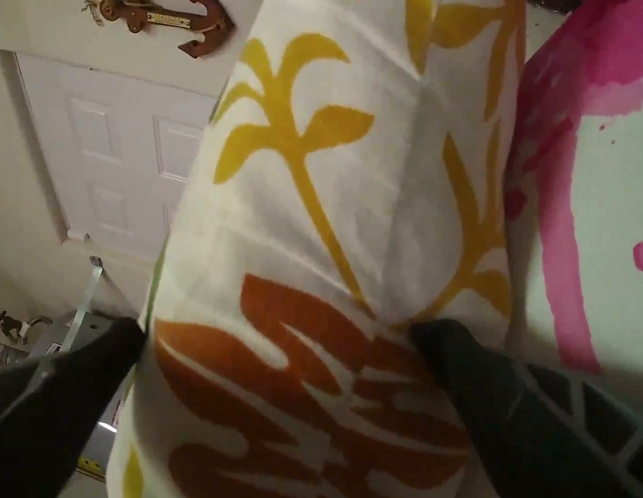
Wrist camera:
How far does the camera sit from the cream floral-print throw cushion seen at (342,183)?
A. 4.2in B. 6.4in
A.
Please compute the straight-line distance between point (80,325) and the cream floral-print throw cushion seen at (342,183).
A. 328.0in B. 77.7in C. 37.8in D. 159.7in
B.
what is distance of point (642,314) to the camera
A. 3.8in B. 6.1in C. 9.8in D. 15.6in
A.
Tell me the distance from the viewpoint to point (596,122).
A. 5.0in B. 3.2in
A.
How far back from the lens is point (308,480)?
A. 8.7in B. 4.2in
B.
